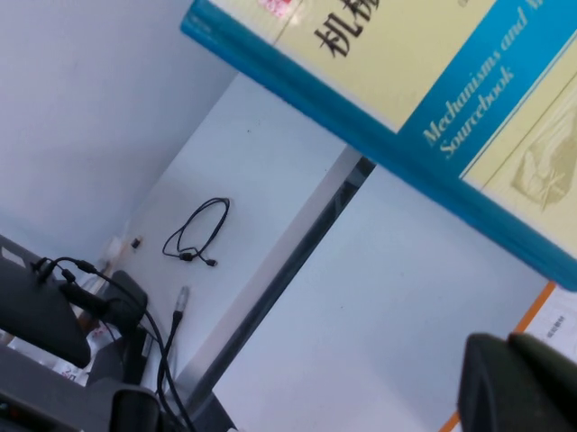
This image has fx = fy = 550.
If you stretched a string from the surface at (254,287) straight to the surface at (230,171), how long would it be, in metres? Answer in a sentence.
The straight-line distance between the surface at (254,287) and the surface at (230,171) is 0.289 m.
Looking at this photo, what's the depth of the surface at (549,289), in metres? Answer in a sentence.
From the viewpoint of this photo, the surface at (549,289) is 0.362 m away.
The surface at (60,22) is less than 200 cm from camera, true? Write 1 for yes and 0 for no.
1
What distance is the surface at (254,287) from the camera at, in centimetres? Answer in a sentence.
Seen from the camera, the surface at (254,287) lies at a depth of 76.2 cm.
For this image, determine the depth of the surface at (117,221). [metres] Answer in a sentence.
Along the camera's viewing axis, the surface at (117,221) is 1.214 m out.
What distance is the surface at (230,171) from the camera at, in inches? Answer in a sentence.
The estimated depth of the surface at (230,171) from the camera is 38.5 in.
